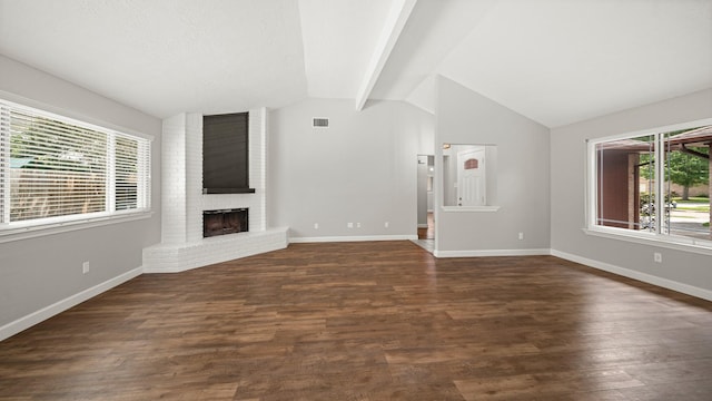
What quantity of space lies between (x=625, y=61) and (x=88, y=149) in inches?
249

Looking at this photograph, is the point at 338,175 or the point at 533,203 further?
the point at 338,175

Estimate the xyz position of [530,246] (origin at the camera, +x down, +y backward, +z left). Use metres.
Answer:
(0.88, -5.16, -3.31)

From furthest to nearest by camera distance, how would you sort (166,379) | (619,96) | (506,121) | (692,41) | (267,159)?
(267,159) > (506,121) > (619,96) > (692,41) > (166,379)

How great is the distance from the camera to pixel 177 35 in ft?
9.44

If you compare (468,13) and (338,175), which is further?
(338,175)

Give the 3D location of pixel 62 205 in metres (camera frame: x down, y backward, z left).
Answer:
(0.05, -2.86, 3.08)

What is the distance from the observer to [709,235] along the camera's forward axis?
10.5ft

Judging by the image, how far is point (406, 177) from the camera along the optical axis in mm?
6625

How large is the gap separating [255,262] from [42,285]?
249cm

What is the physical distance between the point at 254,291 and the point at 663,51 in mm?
5254

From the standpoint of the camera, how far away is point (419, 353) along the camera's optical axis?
2037 mm

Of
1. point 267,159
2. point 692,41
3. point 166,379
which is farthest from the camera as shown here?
point 267,159

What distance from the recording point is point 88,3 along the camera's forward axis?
2.18m

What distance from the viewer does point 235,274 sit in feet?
13.2

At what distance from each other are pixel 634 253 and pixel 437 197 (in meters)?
2.80

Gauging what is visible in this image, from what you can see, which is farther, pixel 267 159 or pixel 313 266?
pixel 267 159

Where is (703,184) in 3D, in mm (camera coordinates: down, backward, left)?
(-198, -3328, -4262)

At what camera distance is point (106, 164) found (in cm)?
346

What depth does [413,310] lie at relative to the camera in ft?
9.12

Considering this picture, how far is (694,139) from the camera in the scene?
11.0 feet

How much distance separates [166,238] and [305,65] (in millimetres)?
3768

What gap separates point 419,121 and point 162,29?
209 inches
